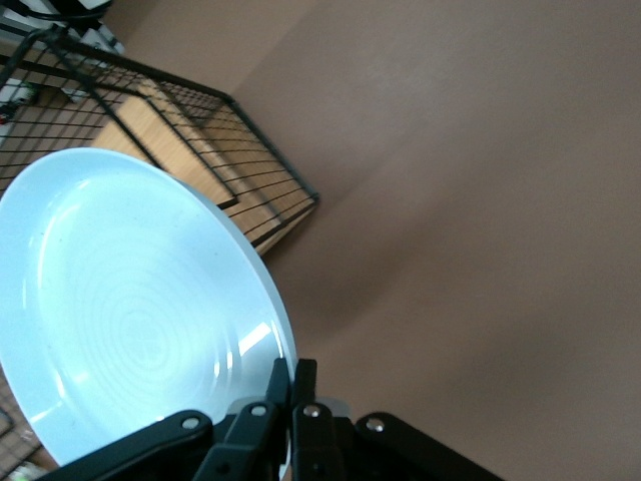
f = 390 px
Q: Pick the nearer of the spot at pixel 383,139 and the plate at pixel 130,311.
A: Closer: the plate at pixel 130,311
